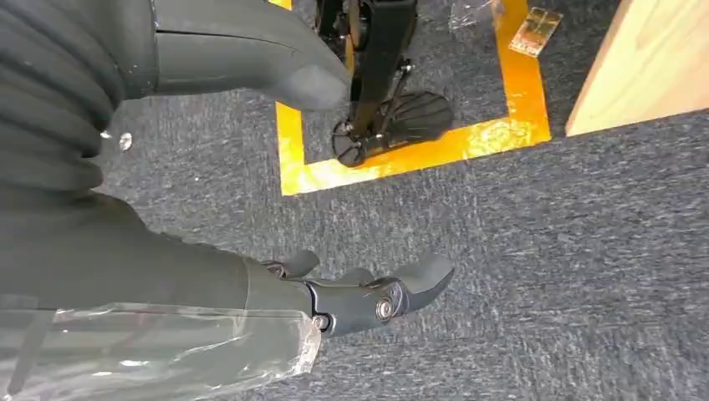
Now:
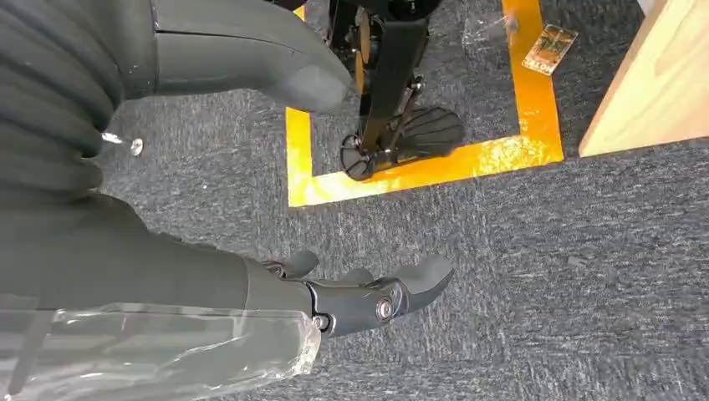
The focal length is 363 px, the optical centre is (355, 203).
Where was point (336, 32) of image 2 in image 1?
[324, 20]
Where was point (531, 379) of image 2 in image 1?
[524, 353]
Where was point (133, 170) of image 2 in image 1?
[122, 164]
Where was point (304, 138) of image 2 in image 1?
[295, 127]
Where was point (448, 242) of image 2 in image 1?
[441, 224]
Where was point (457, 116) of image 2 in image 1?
[446, 100]
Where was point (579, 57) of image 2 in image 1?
[564, 38]
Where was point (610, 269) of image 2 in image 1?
[598, 244]
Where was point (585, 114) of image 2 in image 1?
[571, 94]
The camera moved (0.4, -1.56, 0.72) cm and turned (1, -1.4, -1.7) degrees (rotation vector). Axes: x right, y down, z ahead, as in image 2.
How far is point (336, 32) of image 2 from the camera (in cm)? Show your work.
Match in image 1: (324, 20)
Lens distortion: small
With the camera's turn undone = (324, 20) rotated by (-1, 1.4, 1.7) degrees = (338, 27)
Parallax in y = 27 − 32 = -5 px, too small to triangulate
Estimated depth ≈ 71.3 cm
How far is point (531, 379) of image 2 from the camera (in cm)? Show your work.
Match in image 1: (524, 353)
Lens distortion: small
With the camera's turn undone = (524, 353) rotated by (-1, 1.4, 1.7) degrees = (532, 367)
Parallax in y = 367 − 379 = -12 px
Pixels from centre = 367 − 203 = 164 px
Depth = (focal length × move down − pixels from centre × move ahead) ÷ parallax = (363 × (-1.56) − 164 × 0.72) ÷ (-12) = (-566.28 − 118.08) ÷ (-12) = -684.36 ÷ (-12) = 57.0 cm
